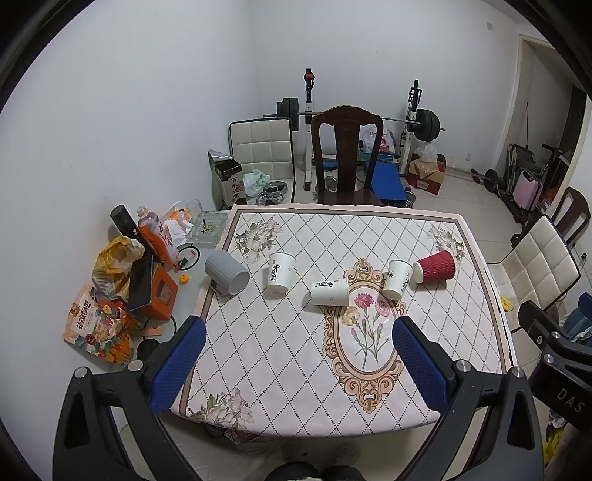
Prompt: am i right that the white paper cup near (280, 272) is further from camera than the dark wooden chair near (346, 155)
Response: No

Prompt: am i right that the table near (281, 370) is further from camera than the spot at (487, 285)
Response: No

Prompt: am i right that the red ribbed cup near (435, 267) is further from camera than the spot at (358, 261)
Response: No

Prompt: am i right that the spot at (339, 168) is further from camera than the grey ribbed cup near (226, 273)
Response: Yes

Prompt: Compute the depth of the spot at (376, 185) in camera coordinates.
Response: 171.2 centimeters

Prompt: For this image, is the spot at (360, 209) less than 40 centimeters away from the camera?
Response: No

